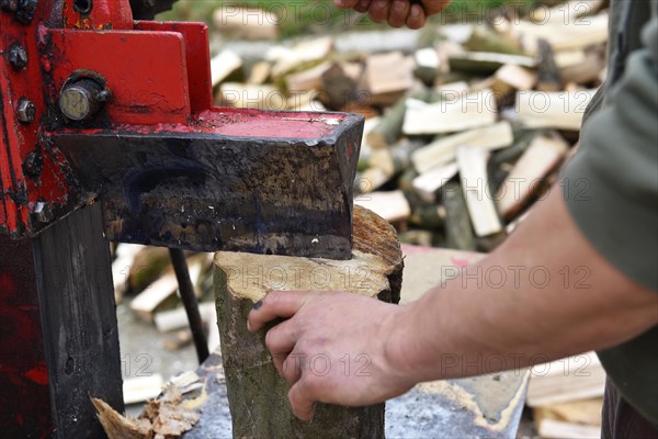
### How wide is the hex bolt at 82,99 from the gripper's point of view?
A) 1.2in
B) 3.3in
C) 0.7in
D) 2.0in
D

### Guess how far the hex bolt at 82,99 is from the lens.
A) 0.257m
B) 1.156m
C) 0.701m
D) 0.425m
B

